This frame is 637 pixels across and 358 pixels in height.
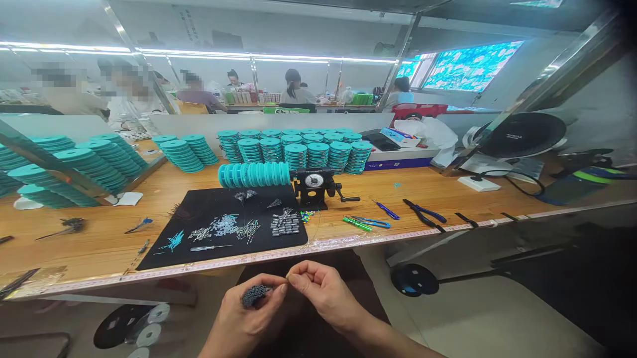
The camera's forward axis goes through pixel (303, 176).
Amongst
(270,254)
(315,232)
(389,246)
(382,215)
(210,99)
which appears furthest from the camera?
(210,99)

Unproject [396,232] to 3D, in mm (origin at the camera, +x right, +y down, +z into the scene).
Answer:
(248, 198, 418)

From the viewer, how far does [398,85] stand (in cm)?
220.2

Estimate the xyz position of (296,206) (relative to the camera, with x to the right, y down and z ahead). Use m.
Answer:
(-0.022, 0.123, 0.484)

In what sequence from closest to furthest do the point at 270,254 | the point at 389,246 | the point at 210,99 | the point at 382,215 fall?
1. the point at 270,254
2. the point at 382,215
3. the point at 389,246
4. the point at 210,99

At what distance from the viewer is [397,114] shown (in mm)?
1110

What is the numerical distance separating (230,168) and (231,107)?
2.269 meters

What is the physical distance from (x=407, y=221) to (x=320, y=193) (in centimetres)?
27.2

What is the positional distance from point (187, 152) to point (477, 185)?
3.704 ft

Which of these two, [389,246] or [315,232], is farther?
[389,246]

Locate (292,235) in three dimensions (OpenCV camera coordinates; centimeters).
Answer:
(-2.8, 19.9, 39.4)

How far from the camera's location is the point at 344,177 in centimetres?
64.8

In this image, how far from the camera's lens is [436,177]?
2.212 ft

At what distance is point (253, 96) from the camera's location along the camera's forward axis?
2261 millimetres

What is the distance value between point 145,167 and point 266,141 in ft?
1.728

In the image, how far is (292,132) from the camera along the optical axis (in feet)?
2.141

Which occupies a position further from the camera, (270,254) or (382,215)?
(382,215)

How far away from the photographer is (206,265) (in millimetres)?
333

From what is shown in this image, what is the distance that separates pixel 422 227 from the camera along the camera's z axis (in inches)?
17.01

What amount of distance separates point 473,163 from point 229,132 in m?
1.075

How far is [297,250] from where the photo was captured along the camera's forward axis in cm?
36.5

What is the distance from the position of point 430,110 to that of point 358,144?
0.926 meters

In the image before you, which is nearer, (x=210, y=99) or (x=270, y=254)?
(x=270, y=254)
